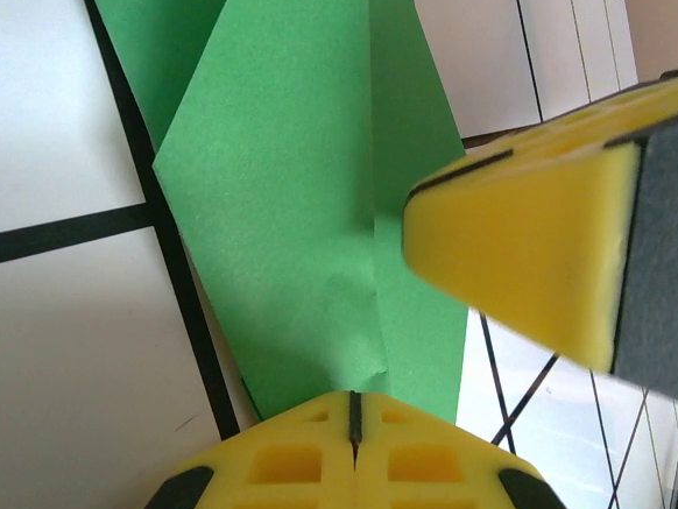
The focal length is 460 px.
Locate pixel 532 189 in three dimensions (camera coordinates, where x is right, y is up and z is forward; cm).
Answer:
(3.0, 1.0, 6.9)

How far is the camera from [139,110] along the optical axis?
0.08 metres

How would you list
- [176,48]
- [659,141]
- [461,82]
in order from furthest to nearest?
[461,82]
[176,48]
[659,141]

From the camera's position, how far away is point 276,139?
86mm

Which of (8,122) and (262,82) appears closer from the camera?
(8,122)

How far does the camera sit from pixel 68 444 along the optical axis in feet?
0.22

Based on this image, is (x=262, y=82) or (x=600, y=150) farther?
(x=262, y=82)

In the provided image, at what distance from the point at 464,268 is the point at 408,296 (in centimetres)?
3.9

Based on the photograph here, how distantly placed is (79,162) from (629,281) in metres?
0.08

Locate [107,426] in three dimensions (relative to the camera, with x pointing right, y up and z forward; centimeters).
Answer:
(-3.5, -2.6, 7.0)

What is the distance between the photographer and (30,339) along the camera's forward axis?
0.06 metres

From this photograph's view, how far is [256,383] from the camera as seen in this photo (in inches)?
3.43

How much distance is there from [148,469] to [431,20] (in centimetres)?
14.9

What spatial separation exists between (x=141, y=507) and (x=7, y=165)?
0.178ft

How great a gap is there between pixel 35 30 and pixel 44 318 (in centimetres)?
4.2

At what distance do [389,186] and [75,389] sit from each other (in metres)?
0.08

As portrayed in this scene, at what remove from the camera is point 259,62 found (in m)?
0.08

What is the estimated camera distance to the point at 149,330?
7.6 cm

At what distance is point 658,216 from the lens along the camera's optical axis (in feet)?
0.21

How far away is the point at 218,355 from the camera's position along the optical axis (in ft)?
0.28

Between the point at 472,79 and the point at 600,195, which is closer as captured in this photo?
the point at 600,195

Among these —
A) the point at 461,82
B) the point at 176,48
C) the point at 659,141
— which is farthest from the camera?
the point at 461,82

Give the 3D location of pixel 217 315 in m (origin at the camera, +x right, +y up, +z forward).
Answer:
(-0.022, -0.011, 0.082)
